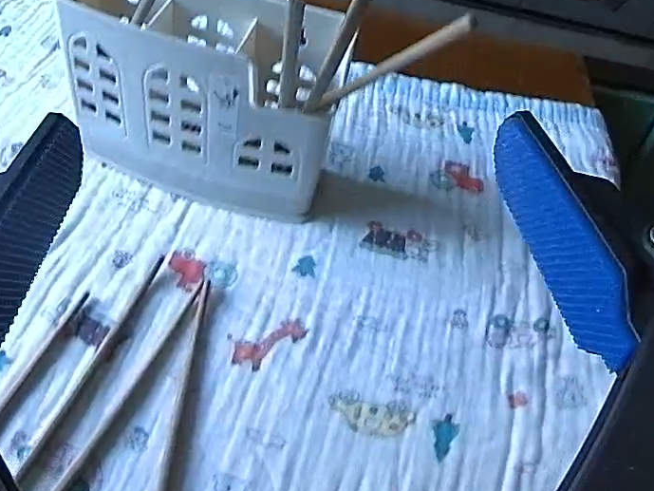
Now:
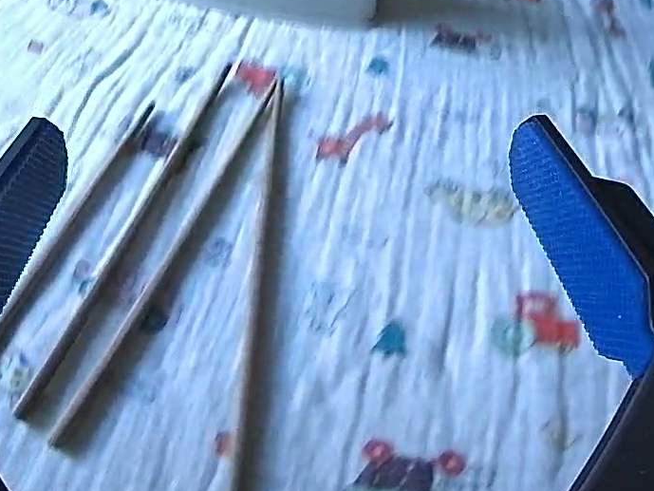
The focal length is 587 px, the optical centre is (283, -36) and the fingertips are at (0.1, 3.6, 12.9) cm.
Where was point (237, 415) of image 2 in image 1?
out of view
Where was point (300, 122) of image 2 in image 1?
[222, 322]
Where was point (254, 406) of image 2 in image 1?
out of view
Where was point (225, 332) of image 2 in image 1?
out of view
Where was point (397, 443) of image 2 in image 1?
out of view
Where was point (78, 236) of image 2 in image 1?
[18, 408]
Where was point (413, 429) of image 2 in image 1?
out of view
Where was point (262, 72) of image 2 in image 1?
[193, 265]
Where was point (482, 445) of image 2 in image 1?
out of view
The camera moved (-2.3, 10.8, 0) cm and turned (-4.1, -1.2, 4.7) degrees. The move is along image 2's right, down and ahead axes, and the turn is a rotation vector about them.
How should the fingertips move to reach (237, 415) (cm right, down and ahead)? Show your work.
In image 1: out of view, so can't triangulate
Depth ~ 18.1 cm
Right of the camera ~ -1.8 cm
Down from the camera ~ 17.9 cm
Offset = (right, down, depth) - fingertips = (-1.8, 17.9, 18.1) - (0.1, 3.6, 12.9) = (-1.9, 14.3, 5.2) cm
Would closing now pinch that exact spot? no
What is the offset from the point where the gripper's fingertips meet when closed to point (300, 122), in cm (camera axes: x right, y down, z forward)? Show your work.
In image 1: (222, 322)
Lens distortion: too large to triangulate
Depth ~ 32.3 cm
Right of the camera ~ 1.0 cm
Down from the camera ~ 8.9 cm
Offset = (right, down, depth) - fingertips = (1.0, 8.9, 32.3) - (0.1, 3.6, 12.9) = (0.9, 5.3, 19.4) cm
Would closing now pinch that exact spot? no
